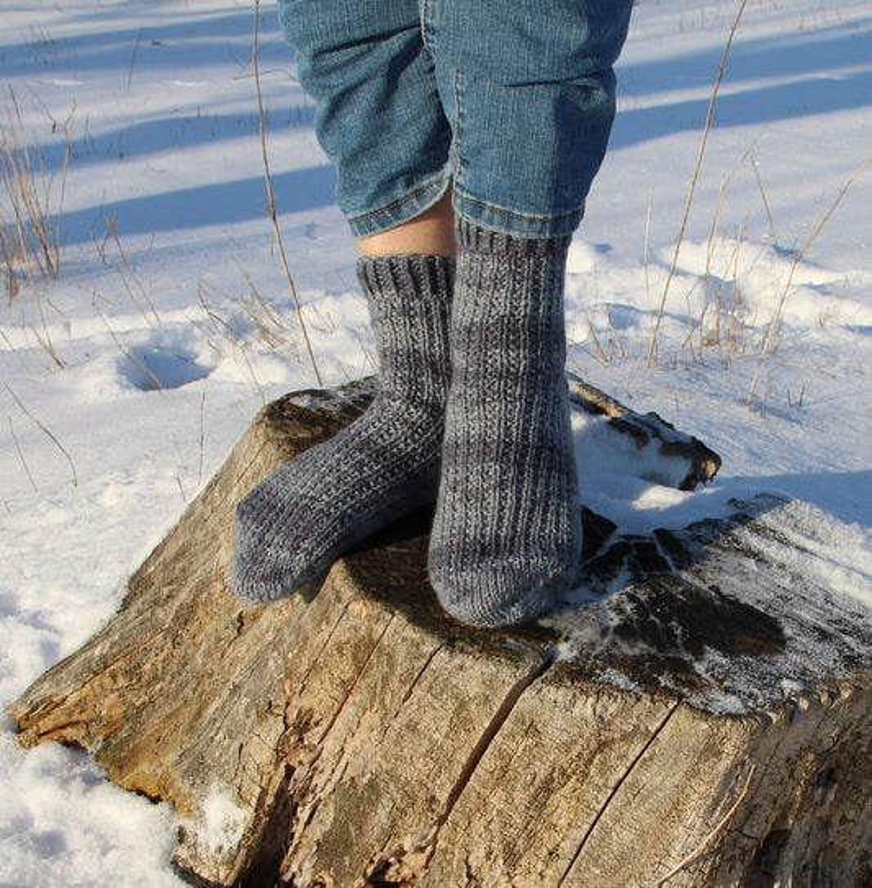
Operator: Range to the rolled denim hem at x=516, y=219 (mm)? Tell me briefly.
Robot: Estimated at 1181 millimeters.
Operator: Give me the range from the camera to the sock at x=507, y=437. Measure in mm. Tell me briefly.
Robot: I'd estimate 1237 millimeters.
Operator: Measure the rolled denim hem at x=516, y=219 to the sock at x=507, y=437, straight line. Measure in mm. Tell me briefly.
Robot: Best guess: 182 millimeters.
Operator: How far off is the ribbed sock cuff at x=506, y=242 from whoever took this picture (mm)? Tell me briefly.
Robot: Maybe 1198 millimeters.
